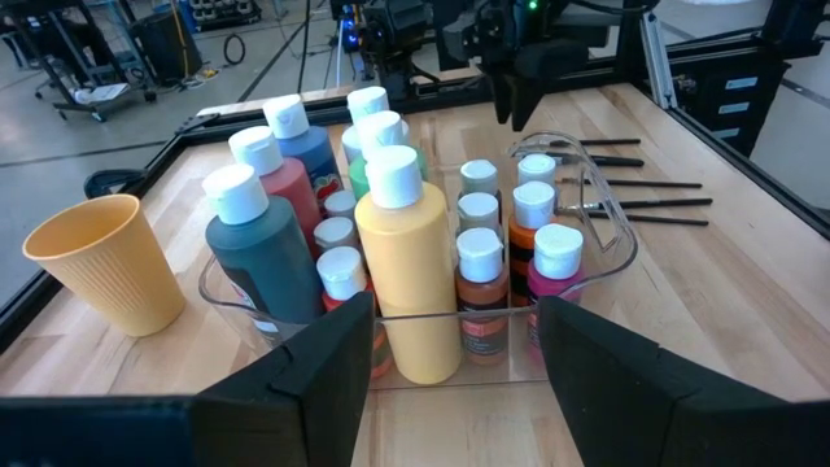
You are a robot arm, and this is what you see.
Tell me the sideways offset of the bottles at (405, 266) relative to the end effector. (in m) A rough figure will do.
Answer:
Left: 0.02 metres
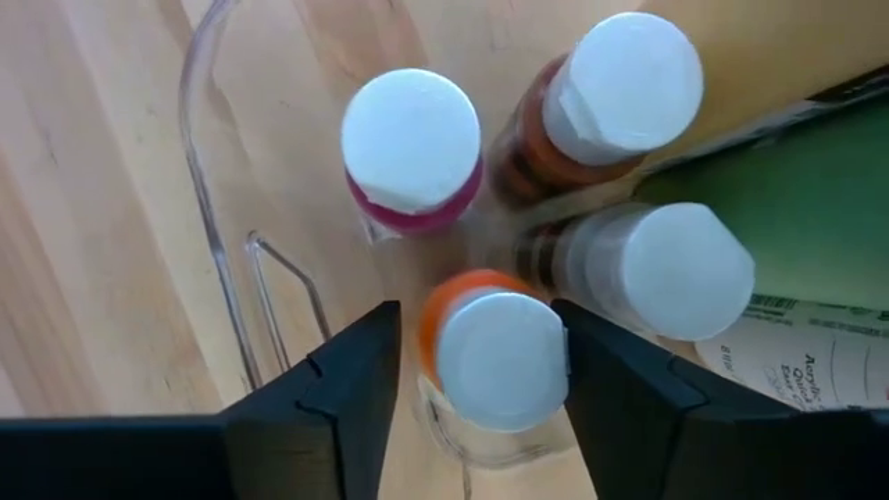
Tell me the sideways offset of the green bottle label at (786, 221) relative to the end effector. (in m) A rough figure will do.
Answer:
Right: 0.07 metres
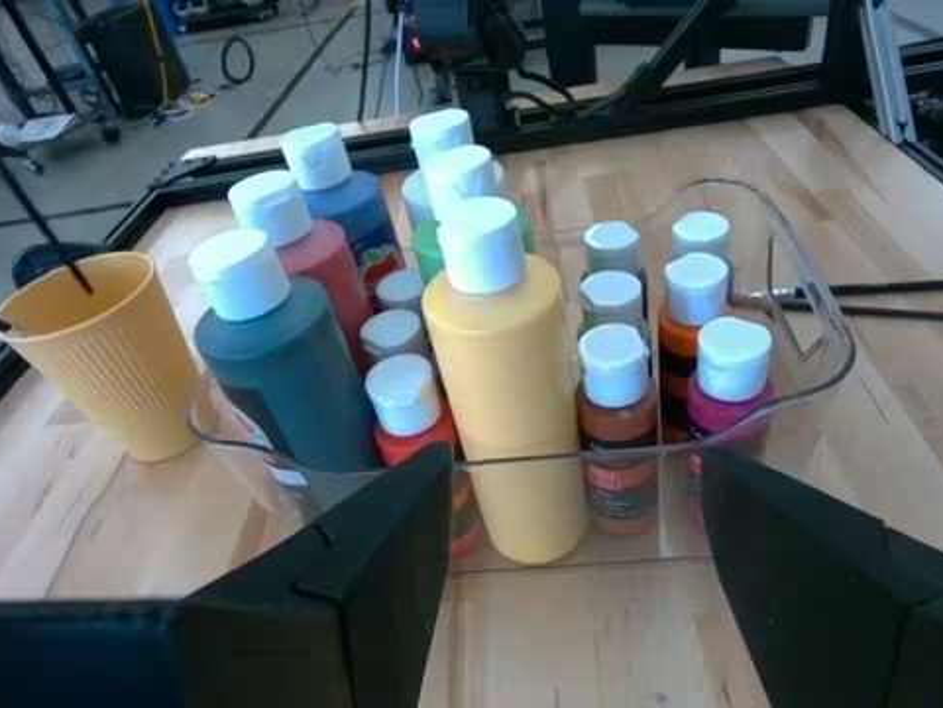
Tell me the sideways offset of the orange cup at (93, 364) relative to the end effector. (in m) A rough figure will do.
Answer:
Left: 0.23 metres
